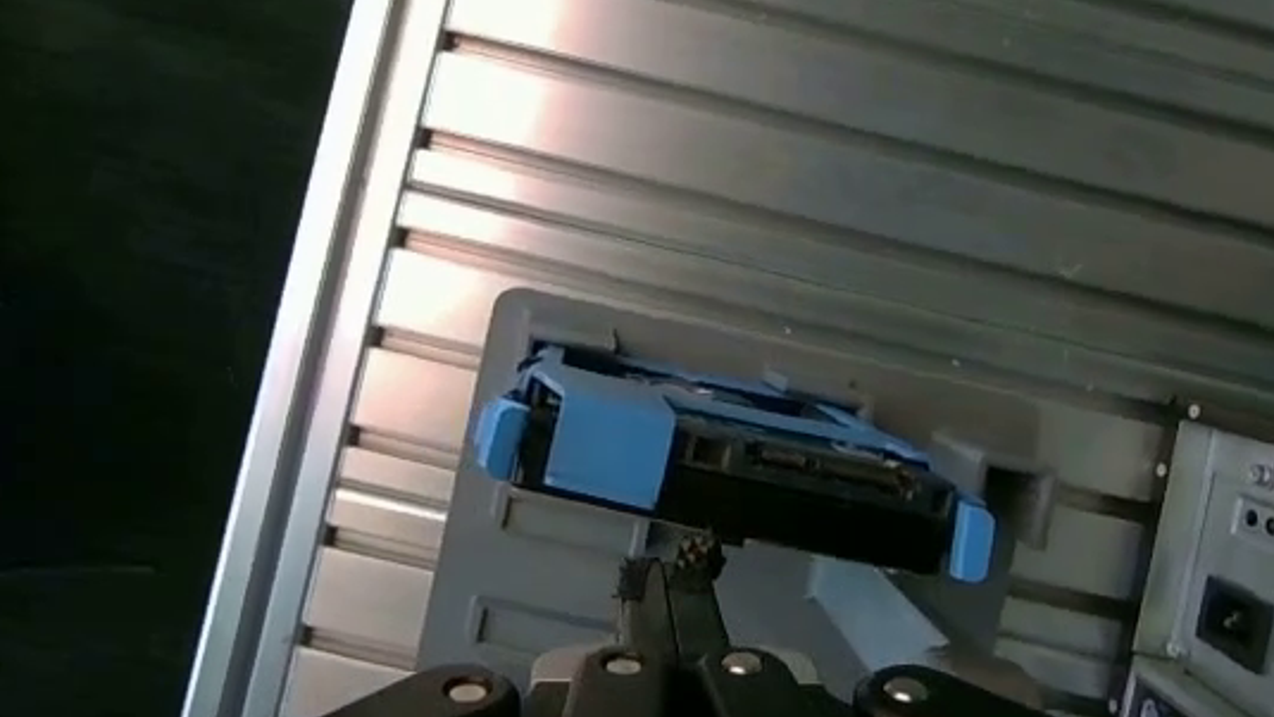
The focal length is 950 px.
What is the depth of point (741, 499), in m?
0.21
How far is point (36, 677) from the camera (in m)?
1.12
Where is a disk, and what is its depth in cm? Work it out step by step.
Location: (734, 451)
Edges: (489, 402), (996, 523)
Span in the image = √((996 - 489)² + (523 - 402)²) = 521 px
True span ≈ 11.4 cm
Depth = focal length × true span / span in the image = 950 × 11.4 / 521 = 20.8 cm
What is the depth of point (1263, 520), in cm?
32.7
